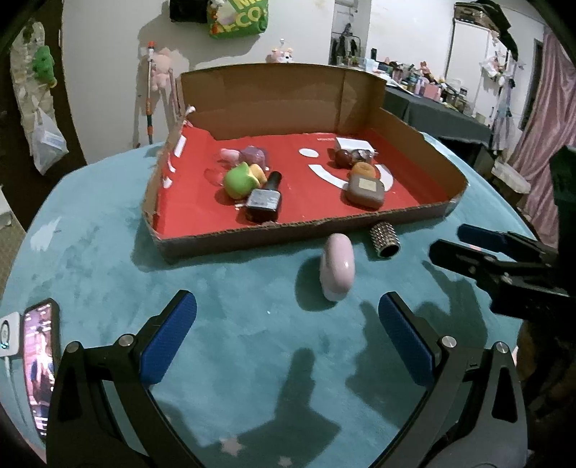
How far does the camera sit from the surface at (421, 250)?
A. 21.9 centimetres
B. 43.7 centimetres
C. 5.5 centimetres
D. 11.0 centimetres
A.
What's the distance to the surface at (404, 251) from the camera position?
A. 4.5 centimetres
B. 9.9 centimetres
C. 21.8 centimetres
C.
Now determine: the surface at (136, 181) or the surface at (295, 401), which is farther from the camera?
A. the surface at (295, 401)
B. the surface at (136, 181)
B.
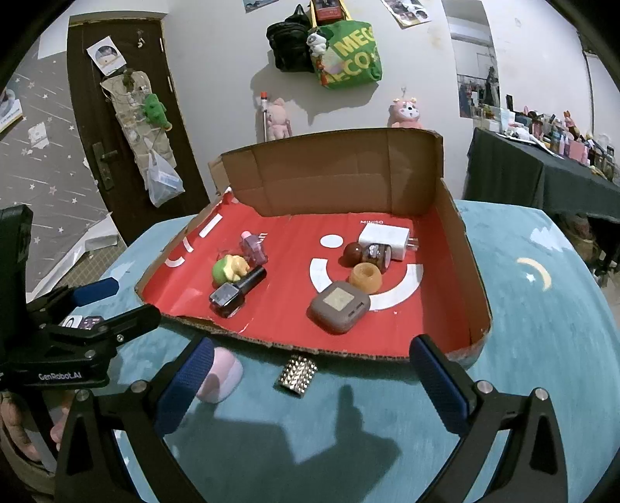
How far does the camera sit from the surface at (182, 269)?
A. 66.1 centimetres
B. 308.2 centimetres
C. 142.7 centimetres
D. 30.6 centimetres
D.
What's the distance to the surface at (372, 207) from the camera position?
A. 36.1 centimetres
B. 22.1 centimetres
A.
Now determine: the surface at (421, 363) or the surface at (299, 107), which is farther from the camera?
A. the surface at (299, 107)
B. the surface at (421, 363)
A.
